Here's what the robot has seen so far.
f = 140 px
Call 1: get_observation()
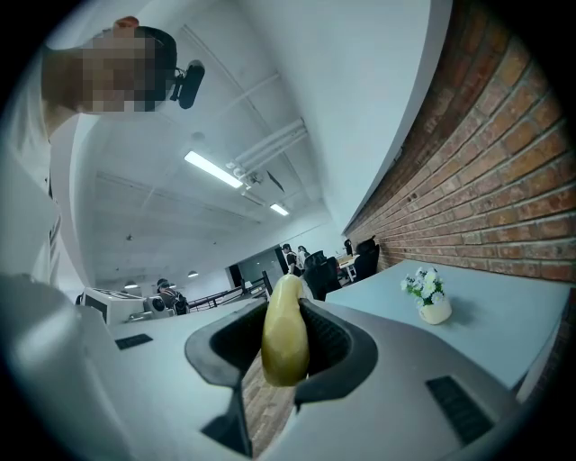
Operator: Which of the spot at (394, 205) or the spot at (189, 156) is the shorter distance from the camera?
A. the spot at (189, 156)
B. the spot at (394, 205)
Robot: B.
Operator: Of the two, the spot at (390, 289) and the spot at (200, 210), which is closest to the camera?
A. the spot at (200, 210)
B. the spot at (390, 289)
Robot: B.
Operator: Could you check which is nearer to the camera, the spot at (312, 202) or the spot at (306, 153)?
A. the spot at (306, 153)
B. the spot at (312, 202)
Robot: A.
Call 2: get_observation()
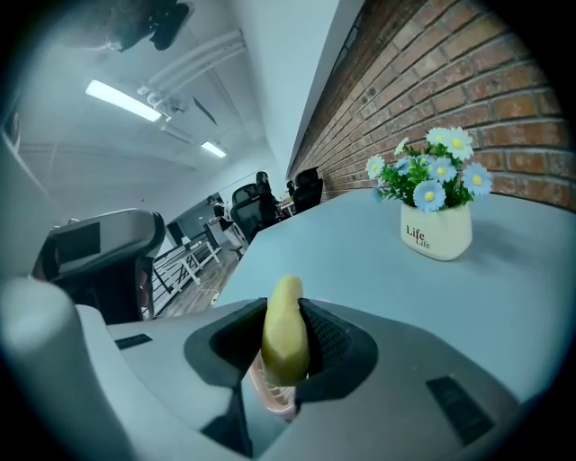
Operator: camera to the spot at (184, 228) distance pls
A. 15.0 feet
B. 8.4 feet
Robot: A.
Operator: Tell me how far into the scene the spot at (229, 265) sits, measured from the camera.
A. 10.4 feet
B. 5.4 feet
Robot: A.
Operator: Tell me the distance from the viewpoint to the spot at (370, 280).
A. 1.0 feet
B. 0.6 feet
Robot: B.
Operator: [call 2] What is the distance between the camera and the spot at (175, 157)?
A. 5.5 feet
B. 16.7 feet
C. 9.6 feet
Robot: C.
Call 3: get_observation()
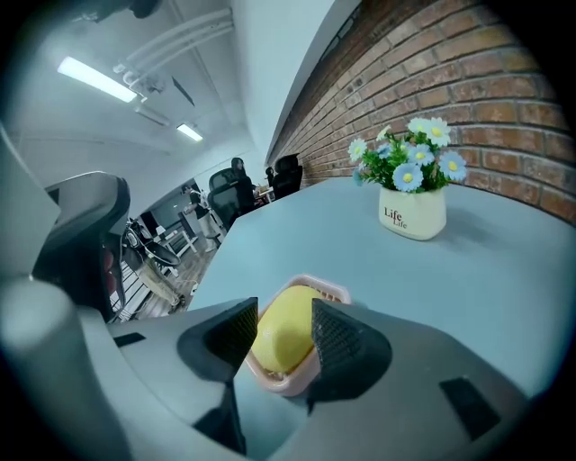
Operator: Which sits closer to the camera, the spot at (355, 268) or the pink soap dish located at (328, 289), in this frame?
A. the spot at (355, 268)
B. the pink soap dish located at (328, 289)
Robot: B.
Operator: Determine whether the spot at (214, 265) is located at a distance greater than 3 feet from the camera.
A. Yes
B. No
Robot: B.
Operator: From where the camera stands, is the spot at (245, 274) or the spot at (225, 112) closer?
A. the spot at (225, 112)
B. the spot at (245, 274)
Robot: B.
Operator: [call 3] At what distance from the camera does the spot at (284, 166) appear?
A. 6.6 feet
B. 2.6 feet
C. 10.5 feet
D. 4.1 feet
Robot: D.
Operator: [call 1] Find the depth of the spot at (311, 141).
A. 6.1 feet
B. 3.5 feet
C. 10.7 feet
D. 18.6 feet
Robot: A.
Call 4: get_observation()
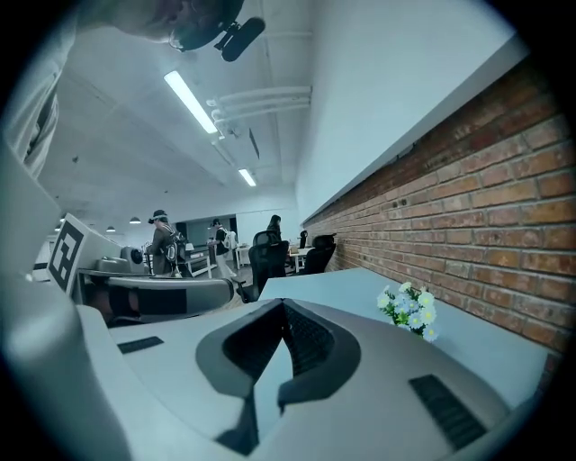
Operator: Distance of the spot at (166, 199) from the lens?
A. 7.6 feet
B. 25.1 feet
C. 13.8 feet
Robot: C.
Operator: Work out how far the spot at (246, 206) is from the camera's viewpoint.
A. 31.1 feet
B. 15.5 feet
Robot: B.
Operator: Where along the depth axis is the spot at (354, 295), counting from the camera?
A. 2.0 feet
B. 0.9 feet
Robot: A.
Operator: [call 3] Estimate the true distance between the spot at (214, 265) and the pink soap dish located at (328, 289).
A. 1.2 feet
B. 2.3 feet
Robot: A.
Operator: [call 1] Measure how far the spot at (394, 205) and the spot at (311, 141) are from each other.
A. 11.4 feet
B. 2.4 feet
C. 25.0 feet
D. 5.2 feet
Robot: D.
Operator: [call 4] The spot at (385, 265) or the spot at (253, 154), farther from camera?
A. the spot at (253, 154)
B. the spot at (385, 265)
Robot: A.
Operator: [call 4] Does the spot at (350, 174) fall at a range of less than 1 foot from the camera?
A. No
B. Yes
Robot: A.
